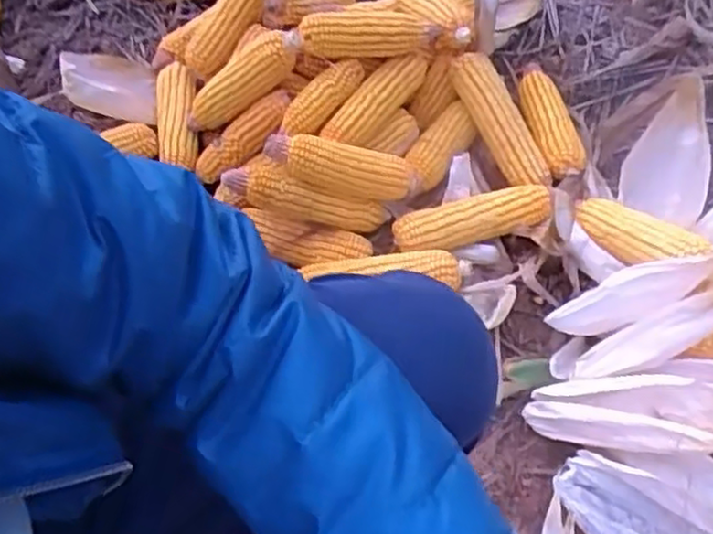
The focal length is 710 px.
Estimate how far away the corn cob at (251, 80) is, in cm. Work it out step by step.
Endpoints: (188, 124), (299, 35)
Real size ≈ 18.5 cm
Size in the image = sqrt((299 - 188)^2 + (124 - 35)^2) = 142 px
Distance = focal length * real size / size in the image = 710 * 18.5 / 142 = 92.5 cm
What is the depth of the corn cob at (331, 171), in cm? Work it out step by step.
Endpoints: (263, 150), (416, 185)
Real size ≈ 18.8 cm
Size in the image = sqrt((416 - 263)^2 + (185 - 150)^2) = 157 px
Distance = focal length * real size / size in the image = 710 * 18.8 / 157 = 85.0 cm
